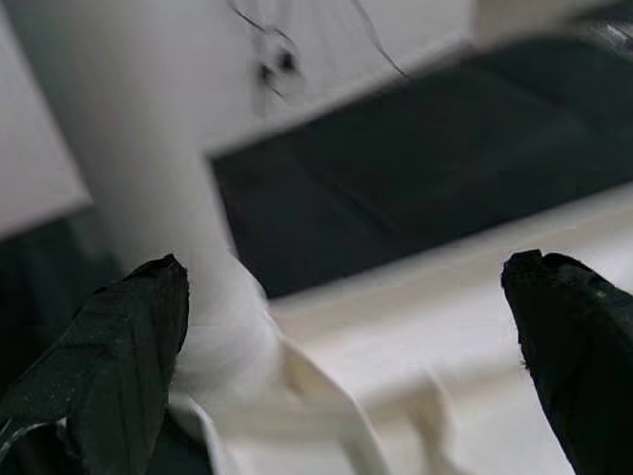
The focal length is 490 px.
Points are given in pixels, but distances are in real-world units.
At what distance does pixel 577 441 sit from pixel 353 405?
0.521 feet

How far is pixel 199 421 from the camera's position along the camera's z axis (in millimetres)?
228

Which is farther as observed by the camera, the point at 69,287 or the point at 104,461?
the point at 69,287

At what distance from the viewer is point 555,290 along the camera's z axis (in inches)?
3.32

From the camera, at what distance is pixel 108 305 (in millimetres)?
78

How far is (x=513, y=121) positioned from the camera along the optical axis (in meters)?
0.43

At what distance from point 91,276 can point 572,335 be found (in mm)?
303

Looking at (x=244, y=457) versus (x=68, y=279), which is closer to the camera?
(x=244, y=457)

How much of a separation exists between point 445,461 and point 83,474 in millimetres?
178

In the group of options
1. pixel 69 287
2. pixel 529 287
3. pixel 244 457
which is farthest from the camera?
pixel 69 287

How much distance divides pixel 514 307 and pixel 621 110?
42.0cm

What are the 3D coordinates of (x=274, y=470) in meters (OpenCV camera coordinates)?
(-0.018, 0.103, 0.217)

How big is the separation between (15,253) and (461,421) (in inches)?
12.22

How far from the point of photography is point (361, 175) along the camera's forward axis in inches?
15.18

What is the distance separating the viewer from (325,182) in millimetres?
382

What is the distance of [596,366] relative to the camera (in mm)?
74

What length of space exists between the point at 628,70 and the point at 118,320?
56.7 cm

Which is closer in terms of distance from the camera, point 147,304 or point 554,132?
point 147,304

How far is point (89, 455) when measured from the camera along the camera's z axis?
0.06m

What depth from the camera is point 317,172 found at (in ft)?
1.29

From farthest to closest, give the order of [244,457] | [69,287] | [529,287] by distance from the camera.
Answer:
[69,287], [244,457], [529,287]

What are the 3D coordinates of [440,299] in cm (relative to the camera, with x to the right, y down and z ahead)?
(6.9, 3.5, 27.6)

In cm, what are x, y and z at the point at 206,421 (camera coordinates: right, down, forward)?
(-5.0, 8.4, 22.5)
